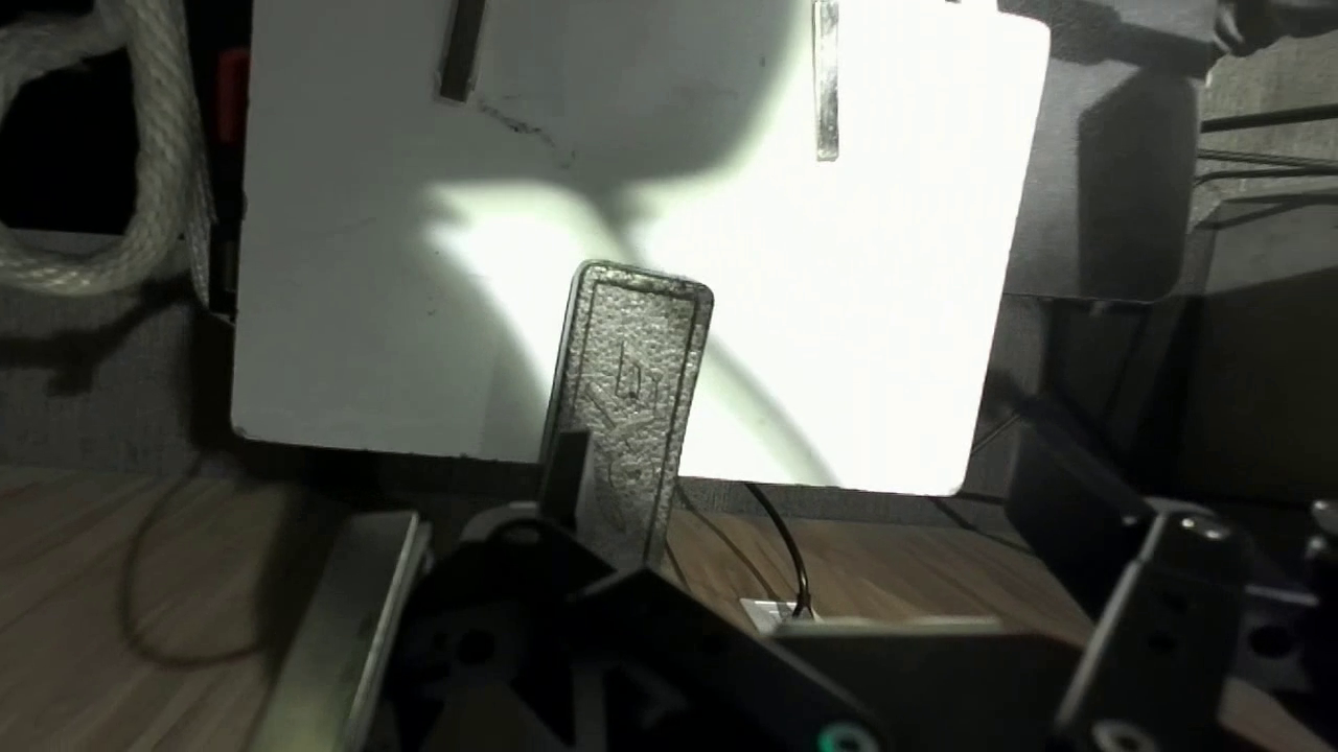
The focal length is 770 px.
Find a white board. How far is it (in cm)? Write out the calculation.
Position in the image: (620, 153)
Edge pixels: (247, 194), (1007, 255)
Apparent size = √((1007 − 247)² + (255 − 194)²) = 762 px
Real size ≈ 29.4 cm
Depth = focal length × real size / apparent size = 770 × 29.4 / 762 = 29.7 cm
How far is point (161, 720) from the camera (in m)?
0.536
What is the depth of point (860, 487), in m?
0.318
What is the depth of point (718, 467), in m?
0.308
